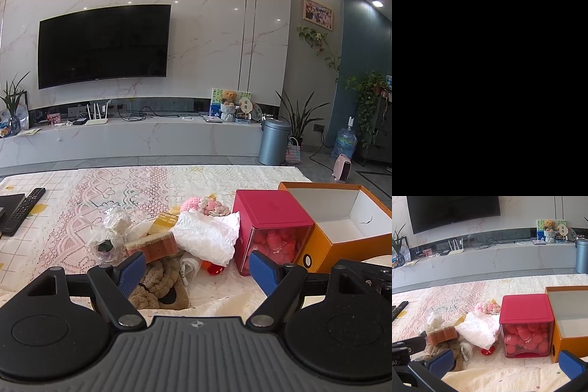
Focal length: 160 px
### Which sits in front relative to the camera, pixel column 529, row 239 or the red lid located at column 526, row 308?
The red lid located at column 526, row 308

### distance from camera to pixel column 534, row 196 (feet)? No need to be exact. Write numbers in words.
Six feet

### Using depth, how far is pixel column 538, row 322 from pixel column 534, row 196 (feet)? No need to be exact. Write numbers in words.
Six feet

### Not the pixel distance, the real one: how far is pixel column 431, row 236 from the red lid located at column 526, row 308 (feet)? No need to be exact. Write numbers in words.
Seven feet

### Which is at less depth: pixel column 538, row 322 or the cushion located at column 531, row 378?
The cushion located at column 531, row 378

